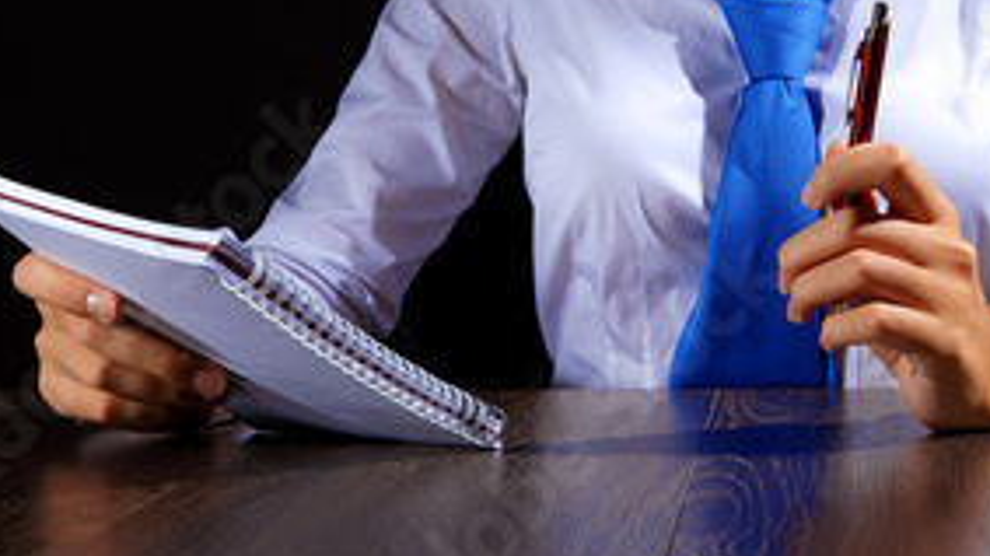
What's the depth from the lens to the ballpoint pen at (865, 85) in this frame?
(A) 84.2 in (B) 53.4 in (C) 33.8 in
C

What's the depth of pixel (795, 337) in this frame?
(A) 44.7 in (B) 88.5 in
A

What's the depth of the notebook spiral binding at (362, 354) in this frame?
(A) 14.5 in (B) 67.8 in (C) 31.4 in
C

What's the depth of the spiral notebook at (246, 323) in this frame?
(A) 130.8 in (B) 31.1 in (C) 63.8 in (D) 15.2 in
B

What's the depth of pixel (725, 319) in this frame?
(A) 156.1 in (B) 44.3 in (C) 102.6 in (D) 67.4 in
B

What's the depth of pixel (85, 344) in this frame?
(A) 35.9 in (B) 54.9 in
A

